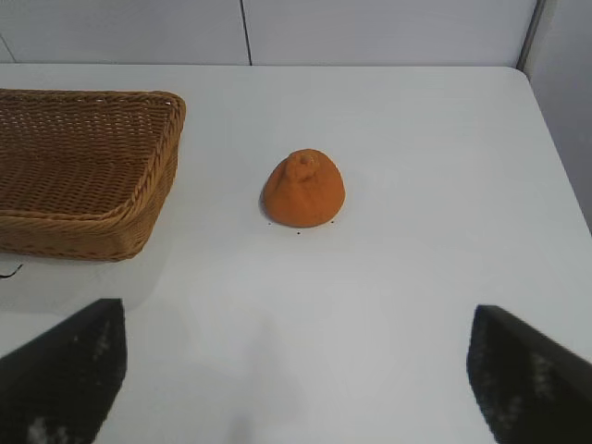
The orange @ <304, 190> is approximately 3.3 in in width.
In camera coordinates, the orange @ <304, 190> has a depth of 17.3 in.
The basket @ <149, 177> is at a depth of 16.4 in.
